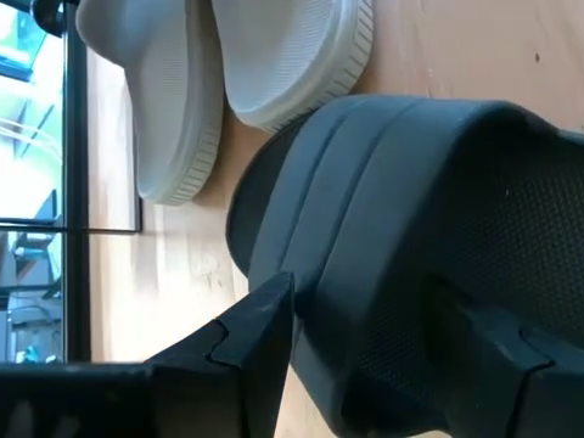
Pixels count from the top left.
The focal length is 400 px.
camera range to pixel <184, 118>: 0.23 m
estimated depth of pixel <385, 80>: 0.17 m
estimated 3D distance, pixel <184, 118> to pixel <388, 389>: 0.18 m
pixel <142, 119> depth from viewpoint: 0.27 m
pixel <388, 389> range from camera: 0.11 m
closer one (pixel <286, 96>, pixel <186, 296>): pixel <286, 96>
